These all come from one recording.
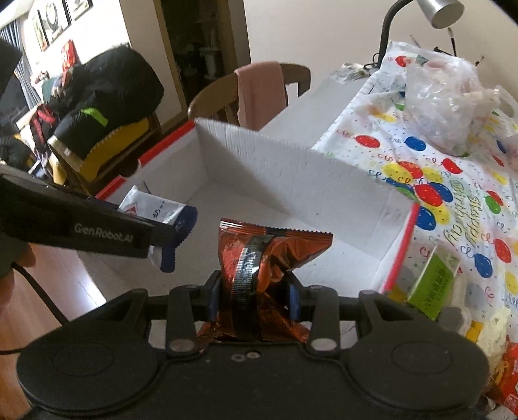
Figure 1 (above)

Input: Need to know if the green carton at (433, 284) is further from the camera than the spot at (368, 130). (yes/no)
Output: no
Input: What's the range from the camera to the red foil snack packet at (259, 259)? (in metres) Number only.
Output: 0.122
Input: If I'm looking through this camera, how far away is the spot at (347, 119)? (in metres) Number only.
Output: 0.422
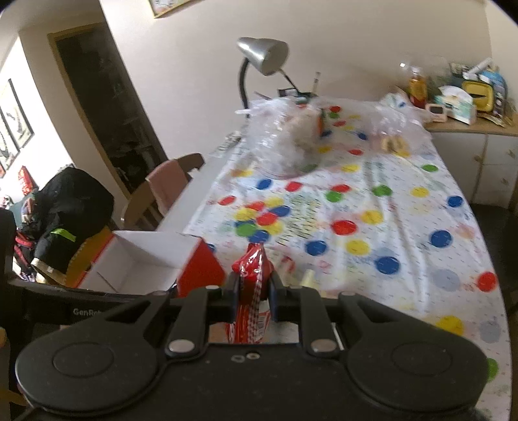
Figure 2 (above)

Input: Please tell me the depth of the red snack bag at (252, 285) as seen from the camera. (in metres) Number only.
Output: 0.123
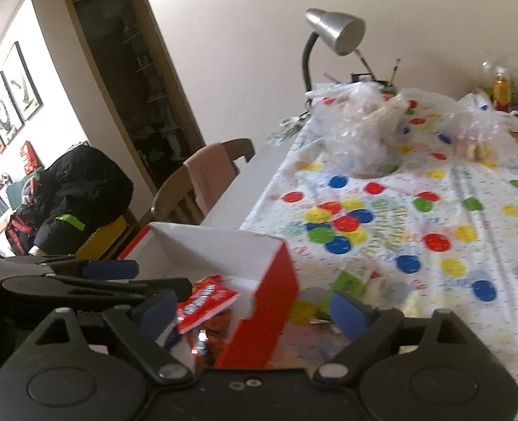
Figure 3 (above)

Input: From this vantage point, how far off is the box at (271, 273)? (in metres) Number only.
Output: 0.316
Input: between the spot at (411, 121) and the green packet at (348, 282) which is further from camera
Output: spot at (411, 121)
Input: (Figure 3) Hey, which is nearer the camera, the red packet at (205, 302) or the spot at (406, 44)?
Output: red packet at (205, 302)
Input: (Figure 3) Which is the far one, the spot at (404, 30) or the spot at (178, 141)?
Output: spot at (178, 141)
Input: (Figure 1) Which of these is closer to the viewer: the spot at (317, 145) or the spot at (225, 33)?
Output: spot at (317, 145)
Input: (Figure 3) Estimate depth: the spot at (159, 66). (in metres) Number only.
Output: 2.363
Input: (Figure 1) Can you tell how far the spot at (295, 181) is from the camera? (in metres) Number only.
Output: 0.260
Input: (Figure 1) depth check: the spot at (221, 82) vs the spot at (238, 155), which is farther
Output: spot at (221, 82)
